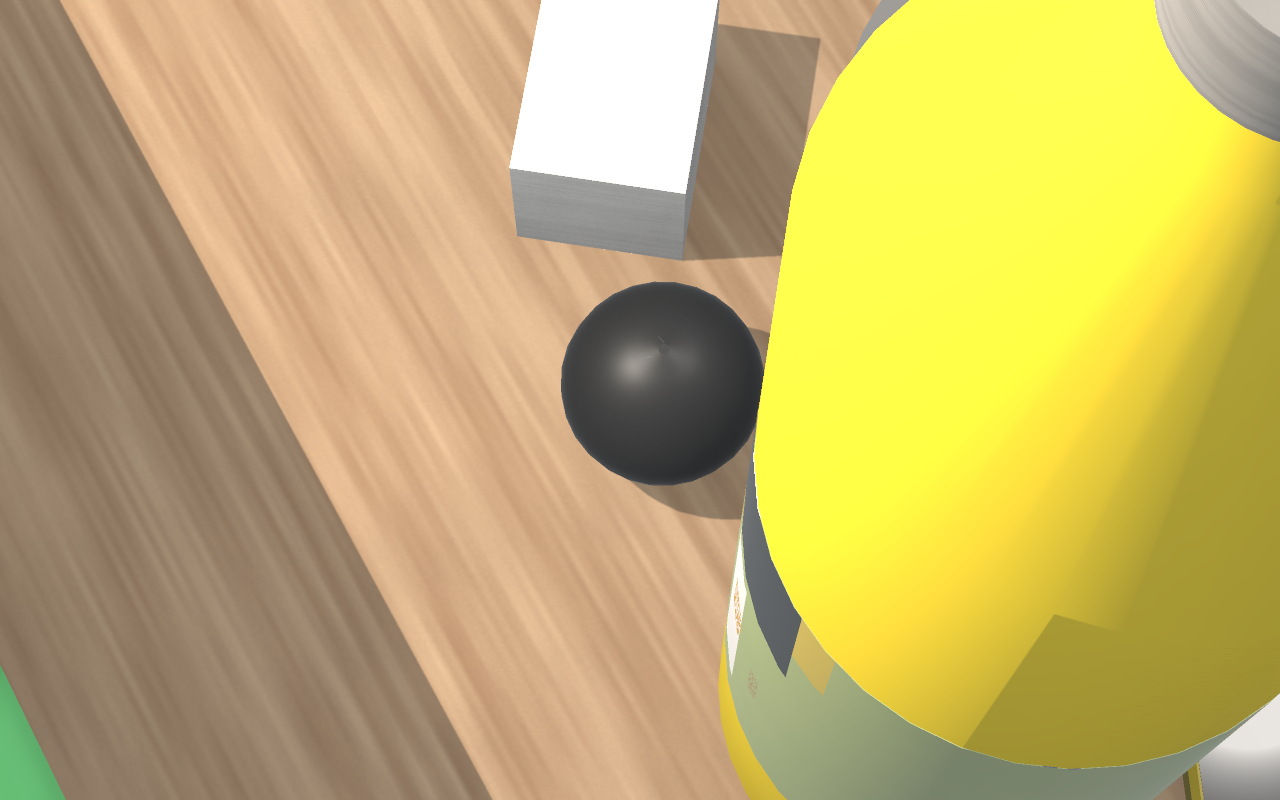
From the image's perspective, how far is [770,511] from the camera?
1.099 ft

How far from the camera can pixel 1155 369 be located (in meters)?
0.238

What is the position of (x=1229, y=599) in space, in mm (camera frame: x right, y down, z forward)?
(62, 21, 259)

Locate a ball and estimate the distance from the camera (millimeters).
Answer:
[662, 383], 475 millimeters

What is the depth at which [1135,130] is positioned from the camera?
0.226 meters

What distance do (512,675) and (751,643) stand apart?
0.359 feet

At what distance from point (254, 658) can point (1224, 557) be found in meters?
0.284

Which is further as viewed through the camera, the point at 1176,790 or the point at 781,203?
the point at 781,203

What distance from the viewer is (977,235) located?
24.6 centimetres

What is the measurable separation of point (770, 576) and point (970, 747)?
3.9 cm

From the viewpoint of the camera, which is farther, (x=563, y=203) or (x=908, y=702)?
(x=563, y=203)

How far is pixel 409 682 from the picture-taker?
49.7 cm

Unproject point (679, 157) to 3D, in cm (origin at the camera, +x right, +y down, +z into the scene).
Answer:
(0.8, -4.9, 49.6)

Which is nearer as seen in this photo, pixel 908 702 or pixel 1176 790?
pixel 908 702

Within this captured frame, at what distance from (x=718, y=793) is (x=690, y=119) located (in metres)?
0.137

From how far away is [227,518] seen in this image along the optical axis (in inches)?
20.01

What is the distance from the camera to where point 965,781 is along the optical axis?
1.170 feet

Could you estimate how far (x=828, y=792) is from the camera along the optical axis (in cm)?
41.4
